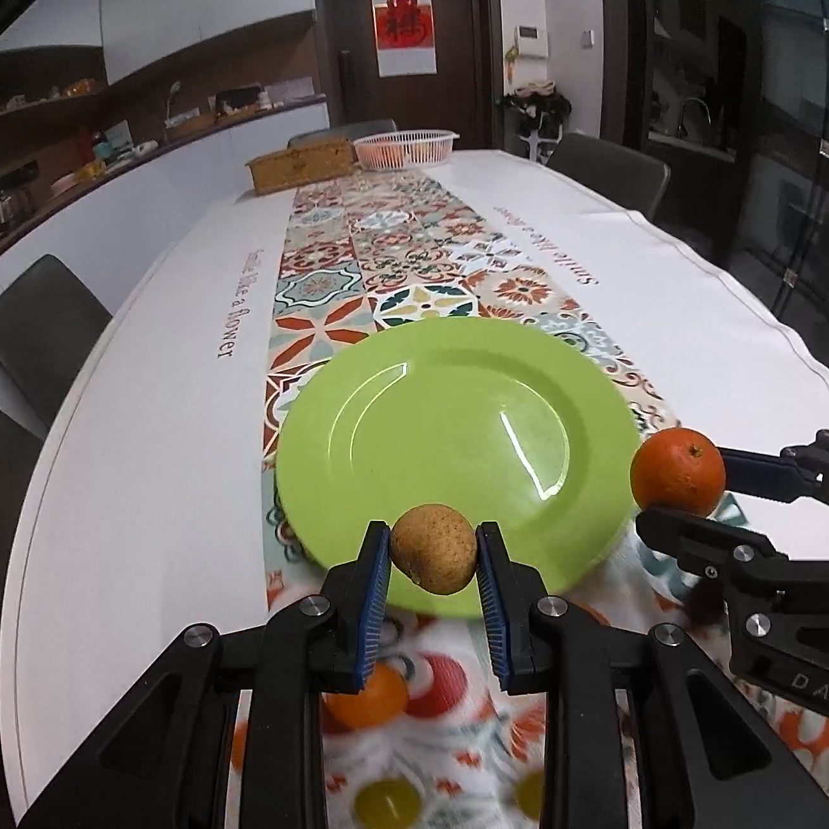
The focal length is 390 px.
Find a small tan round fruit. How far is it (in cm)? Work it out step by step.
Position in the image: (431, 539)
Opposite edges: (401, 516), (471, 578)
Size in pixels = sqrt((471 - 401)**2 + (578 - 516)**2) = 94 px
Real size ~ 2.7 cm
Distance from the camera = focal length * real size / size in pixels = 390 * 2.7 / 94 = 11.2 cm
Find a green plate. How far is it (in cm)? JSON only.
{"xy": [488, 418], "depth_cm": 24.8}
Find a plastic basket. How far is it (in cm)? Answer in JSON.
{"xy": [410, 148], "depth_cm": 75.1}
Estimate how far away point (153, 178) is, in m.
1.153
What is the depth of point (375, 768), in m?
0.128
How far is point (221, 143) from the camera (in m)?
1.215
